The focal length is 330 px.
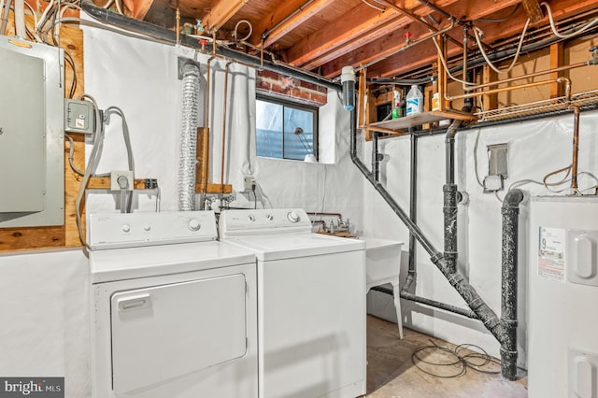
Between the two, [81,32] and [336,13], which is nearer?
[81,32]

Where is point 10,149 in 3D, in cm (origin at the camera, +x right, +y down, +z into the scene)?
(-145, -25, 166)

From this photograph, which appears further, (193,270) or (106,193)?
(106,193)

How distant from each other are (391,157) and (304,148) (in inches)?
33.6

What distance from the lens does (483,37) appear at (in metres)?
2.33

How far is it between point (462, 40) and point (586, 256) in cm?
172

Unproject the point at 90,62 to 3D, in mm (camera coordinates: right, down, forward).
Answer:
(-1244, -816, 1960)

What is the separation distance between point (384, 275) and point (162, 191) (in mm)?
1749

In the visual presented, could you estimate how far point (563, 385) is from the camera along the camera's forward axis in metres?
1.60

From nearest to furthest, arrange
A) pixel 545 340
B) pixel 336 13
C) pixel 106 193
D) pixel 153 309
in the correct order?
pixel 153 309 < pixel 545 340 < pixel 106 193 < pixel 336 13

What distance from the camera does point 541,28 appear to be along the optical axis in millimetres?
2152

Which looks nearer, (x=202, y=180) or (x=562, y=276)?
(x=562, y=276)

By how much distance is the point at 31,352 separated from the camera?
5.83ft

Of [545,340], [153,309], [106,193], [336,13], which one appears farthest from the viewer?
[336,13]

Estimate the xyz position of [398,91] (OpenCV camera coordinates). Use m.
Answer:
(0.88, -0.96, 2.91)

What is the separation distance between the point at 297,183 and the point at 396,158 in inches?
38.6

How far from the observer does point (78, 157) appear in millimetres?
1934

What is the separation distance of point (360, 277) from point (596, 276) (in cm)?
109

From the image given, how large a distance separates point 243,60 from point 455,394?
2665mm

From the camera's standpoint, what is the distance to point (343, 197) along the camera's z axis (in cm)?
321

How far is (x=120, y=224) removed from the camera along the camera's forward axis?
6.01ft

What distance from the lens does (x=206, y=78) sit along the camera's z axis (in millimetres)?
2363

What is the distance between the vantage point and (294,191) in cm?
289
